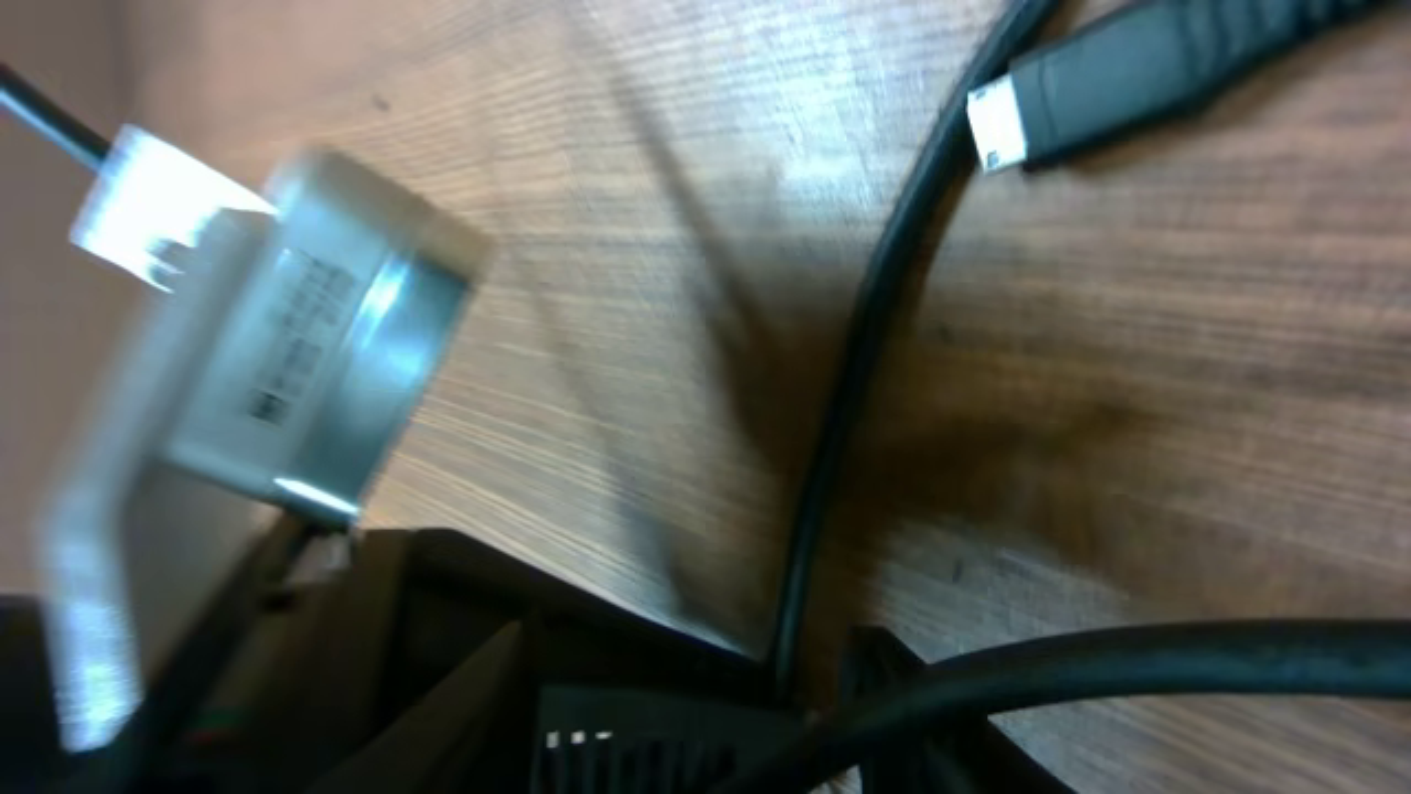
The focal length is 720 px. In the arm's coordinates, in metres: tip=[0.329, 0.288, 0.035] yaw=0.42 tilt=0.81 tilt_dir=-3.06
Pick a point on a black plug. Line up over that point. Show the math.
Black plug: at (1105, 89)
Where the gripper would land: (883, 556)
Gap right in the picture ~ 0.031 m
Gap up in the picture ~ 0.074 m
Picture right, in the arm's axes = (cos(yaw), sin(yaw)) = (cos(0.42), sin(0.42)) = (0.913, 0.408)
Picture up, in the arm's axes = (-sin(yaw), cos(yaw)) = (-0.408, 0.913)
Move = gap right * picture right + gap up * picture up = 0.031 * (0.913, 0.408) + 0.074 * (-0.408, 0.913) = (-0.002, 0.080) m
Target = tip + move = (0.329, 0.288) + (-0.002, 0.080) = (0.327, 0.368) m
Length of the move = sqrt((-0.002)**2 + 0.080**2) = 0.080 m
Lined up before moving (within 0.02 m)? 0.080 >= 0.02, so no
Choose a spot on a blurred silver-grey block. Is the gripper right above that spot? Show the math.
Blurred silver-grey block: at (309, 331)
Where the gripper would land: (883, 556)
Gap right in the picture ~ -0.034 m
Gap up in the picture ~ 0.042 m
Picture right, in the arm's axes = (cos(yaw), sin(yaw)) = (cos(0.42), sin(0.42)) = (0.913, 0.408)
Picture up, in the arm's axes = (-sin(yaw), cos(yaw)) = (-0.408, 0.913)
Move = gap right * picture right + gap up * picture up = -0.034 * (0.913, 0.408) + 0.042 * (-0.408, 0.913) = (-0.048, 0.024) m
Target = tip + move = (0.329, 0.288) + (-0.048, 0.024) = (0.281, 0.312) m
Length of the move = sqrt((-0.048)**2 + 0.024**2) = 0.054 m
Lined up (within 0.02 m)? 0.054 >= 0.02, so no
